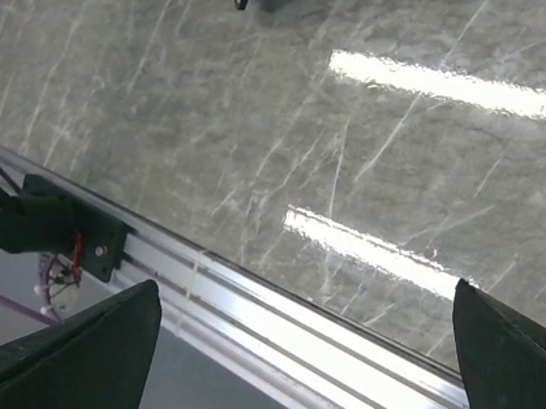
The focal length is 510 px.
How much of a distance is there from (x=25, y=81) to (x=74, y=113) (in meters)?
0.122

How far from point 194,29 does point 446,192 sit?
295 mm

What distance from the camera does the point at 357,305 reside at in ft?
1.277

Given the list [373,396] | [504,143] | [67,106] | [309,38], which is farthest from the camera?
[67,106]

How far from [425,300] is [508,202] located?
9.0 cm

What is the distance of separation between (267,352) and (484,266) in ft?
0.663

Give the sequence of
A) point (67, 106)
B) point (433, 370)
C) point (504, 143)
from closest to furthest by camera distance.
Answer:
point (504, 143) < point (433, 370) < point (67, 106)

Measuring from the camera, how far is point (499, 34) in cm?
33.1

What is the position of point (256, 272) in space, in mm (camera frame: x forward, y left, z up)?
(452, 14, -60)

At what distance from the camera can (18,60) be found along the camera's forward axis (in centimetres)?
70.4

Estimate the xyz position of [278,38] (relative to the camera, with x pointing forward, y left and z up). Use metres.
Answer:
(0.444, -0.005, 0.141)

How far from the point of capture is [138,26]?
557 mm

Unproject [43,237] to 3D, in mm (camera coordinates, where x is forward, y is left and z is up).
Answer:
(566, 243, -36)

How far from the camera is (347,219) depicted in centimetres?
39.7

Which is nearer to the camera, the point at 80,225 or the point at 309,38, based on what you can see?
the point at 309,38

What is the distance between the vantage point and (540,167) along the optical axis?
31.2cm

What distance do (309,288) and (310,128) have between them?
13.1 cm

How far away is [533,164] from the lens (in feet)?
1.033

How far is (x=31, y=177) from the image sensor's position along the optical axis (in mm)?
662

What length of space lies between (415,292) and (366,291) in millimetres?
39

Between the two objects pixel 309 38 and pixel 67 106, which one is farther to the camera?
pixel 67 106

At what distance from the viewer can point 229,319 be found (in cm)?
46.7

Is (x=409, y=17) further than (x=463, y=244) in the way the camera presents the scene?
Yes
